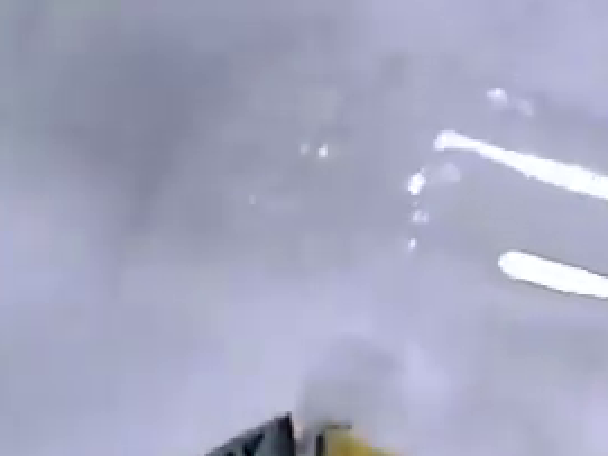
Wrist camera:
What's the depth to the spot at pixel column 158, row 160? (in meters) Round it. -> 0.15 meters
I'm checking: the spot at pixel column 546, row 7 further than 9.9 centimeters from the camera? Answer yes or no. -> Yes
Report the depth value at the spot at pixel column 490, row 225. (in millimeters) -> 154 millimeters
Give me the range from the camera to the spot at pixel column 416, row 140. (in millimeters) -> 152 millimeters
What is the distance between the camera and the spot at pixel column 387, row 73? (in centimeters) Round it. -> 15 centimeters
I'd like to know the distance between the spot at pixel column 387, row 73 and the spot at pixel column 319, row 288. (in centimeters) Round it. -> 3 centimeters
